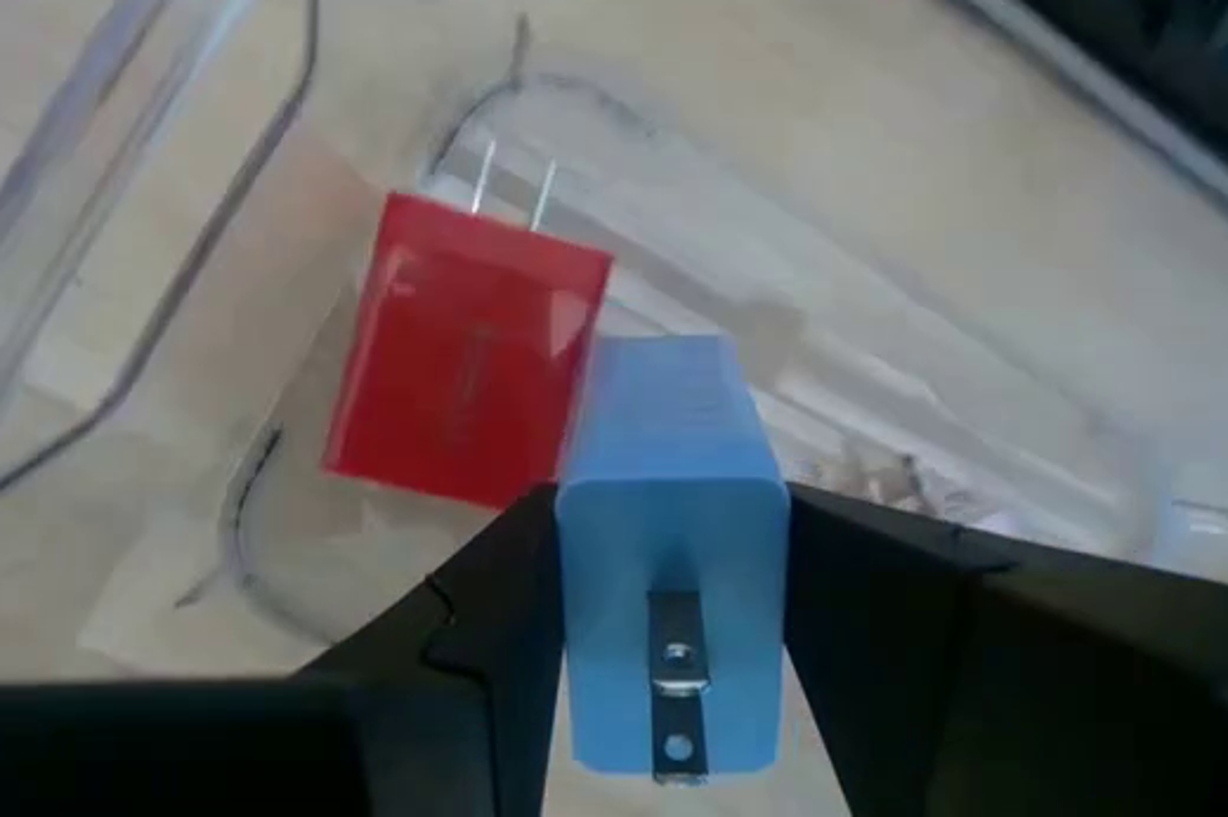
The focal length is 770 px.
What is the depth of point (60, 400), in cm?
16.4
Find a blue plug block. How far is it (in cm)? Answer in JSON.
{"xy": [676, 494], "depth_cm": 8.9}
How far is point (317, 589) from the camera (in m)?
0.177
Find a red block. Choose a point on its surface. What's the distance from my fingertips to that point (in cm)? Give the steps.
Where the fingertips would meet: pixel (676, 519), depth: about 10.9 cm
Red block: pixel (480, 301), depth: about 14.6 cm
Forward = object depth - fingertip depth = 14.6 - 10.9 = 3.7 cm
Right of the fingertips: about -3.4 cm
Down from the fingertips: about -3.5 cm
Straight-line distance = sqrt(forward^2 + right^2 + down^2) = sqrt(3.7^2 + (-3.4)^2 + (-3.5)^2) = 6.1 cm
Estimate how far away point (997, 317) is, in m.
0.206
